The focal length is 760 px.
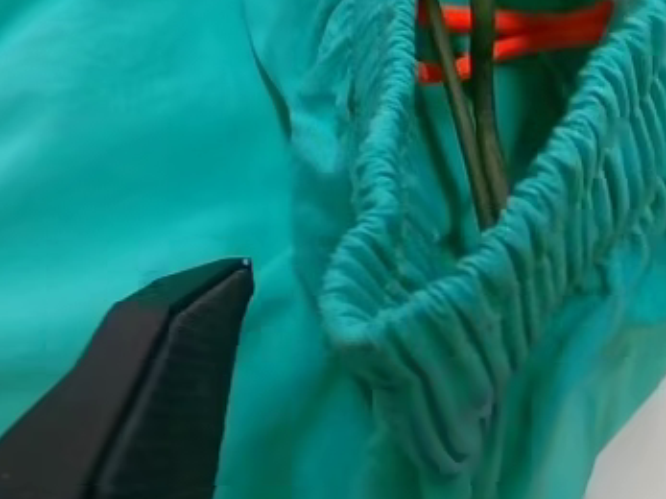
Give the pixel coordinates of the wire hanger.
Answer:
[478, 0]

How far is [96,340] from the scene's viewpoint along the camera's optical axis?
0.078m

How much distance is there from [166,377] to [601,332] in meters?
0.059

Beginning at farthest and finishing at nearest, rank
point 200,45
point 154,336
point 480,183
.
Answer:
point 200,45 > point 480,183 > point 154,336

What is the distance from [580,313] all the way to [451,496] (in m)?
0.029

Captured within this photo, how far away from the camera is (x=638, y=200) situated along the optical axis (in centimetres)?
9.4

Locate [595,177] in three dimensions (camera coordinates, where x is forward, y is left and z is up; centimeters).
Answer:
(8.9, -3.2, 0.9)

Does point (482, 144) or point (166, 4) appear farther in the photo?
point (166, 4)

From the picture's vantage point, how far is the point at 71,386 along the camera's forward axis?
7.2 centimetres

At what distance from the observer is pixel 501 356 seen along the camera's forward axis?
0.085 meters

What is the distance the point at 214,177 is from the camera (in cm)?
17.3

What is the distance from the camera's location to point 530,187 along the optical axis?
0.084m

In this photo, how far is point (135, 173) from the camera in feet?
0.565

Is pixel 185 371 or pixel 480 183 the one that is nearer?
pixel 185 371

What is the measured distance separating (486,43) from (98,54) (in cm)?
9.1

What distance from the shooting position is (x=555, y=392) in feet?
0.327

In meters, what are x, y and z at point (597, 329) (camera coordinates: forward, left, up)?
(0.100, -0.036, -0.011)
